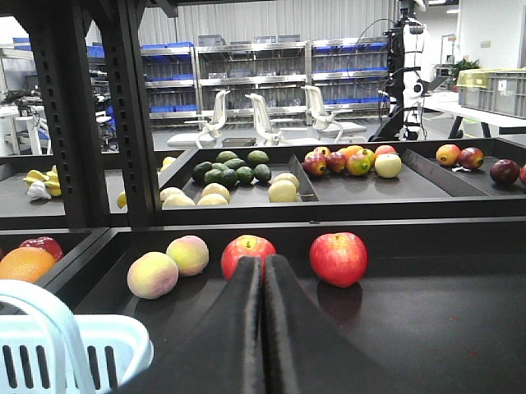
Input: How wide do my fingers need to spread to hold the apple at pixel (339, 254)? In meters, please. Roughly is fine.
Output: 0.10 meters
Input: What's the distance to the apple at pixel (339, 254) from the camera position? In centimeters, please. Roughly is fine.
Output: 67 centimeters
